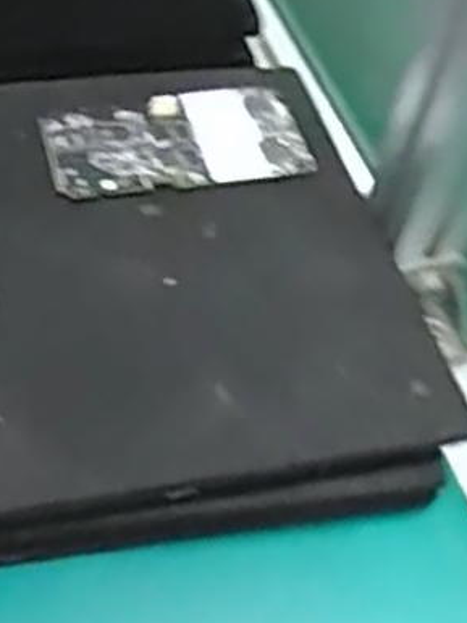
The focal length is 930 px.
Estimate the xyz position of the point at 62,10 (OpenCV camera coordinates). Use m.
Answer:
(-0.101, -0.177, 0.536)

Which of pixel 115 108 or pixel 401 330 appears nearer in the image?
pixel 401 330

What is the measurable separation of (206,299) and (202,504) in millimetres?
93

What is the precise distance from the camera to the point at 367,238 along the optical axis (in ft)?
1.526

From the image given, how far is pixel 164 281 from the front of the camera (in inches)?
16.80

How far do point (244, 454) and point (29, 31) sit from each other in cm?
30.4

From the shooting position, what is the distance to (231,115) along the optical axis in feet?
1.631

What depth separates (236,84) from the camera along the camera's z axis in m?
0.518

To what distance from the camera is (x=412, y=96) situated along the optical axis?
419 millimetres

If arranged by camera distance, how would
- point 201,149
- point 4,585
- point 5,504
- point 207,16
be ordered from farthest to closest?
point 207,16 → point 201,149 → point 4,585 → point 5,504

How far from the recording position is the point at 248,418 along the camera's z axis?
39.2cm

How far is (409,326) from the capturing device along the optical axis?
1.440ft

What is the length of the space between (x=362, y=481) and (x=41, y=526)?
0.137m

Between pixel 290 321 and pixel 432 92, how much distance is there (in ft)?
0.381

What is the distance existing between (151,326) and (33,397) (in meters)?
0.063

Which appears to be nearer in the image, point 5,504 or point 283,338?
point 5,504

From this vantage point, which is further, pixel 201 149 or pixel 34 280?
pixel 201 149

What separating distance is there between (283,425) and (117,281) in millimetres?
98

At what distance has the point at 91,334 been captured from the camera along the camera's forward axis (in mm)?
396

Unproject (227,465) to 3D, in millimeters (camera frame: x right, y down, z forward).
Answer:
(-3, 62, 379)

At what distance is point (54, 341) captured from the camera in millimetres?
391

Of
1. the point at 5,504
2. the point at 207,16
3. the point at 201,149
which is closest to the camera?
the point at 5,504

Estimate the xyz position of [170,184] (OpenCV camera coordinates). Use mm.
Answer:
(-32, -64, 465)
